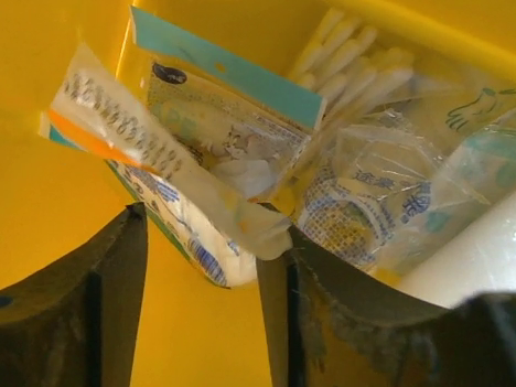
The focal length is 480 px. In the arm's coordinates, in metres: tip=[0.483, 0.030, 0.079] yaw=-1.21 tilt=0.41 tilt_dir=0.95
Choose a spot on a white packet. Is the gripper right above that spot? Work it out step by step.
White packet: pixel (172, 162)
Spot straight below the gripper: (222, 152)
Offset right in the image ≈ -0.003 m
Offset up in the image ≈ 0.025 m (measured in the arm's xy plane; from this camera angle, the point appears below the landing spot)
Image right, in the arm's axes = (cos(yaw), sin(yaw)) = (cos(-1.21), sin(-1.21)) = (0.353, -0.936)
Image up, in the arm's axes = (-sin(yaw), cos(yaw)) = (0.936, 0.353)
Move = offset right · image right + offset up · image up = -0.003 · (0.353, -0.936) + 0.025 · (0.936, 0.353) = (0.022, 0.012) m
Goal = tip + move = (0.483, 0.030) + (0.022, 0.012) = (0.505, 0.042) m
Distance to move = √(0.022² + 0.012²) = 0.025 m
Lined up (within 0.02 m)? 0.025 ≥ 0.02, so no
